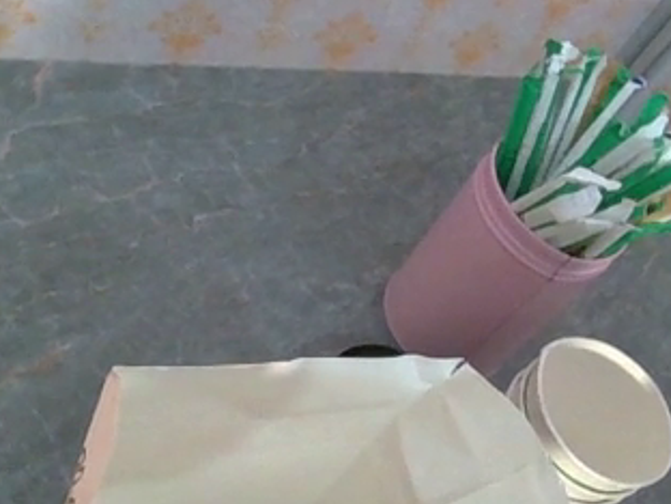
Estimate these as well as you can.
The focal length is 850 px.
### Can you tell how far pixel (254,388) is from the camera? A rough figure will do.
roughly 25 cm

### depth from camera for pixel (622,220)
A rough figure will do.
roughly 46 cm

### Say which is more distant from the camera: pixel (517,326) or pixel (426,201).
pixel (426,201)

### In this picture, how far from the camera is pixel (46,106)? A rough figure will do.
roughly 61 cm

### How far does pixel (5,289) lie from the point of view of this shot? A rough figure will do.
roughly 52 cm

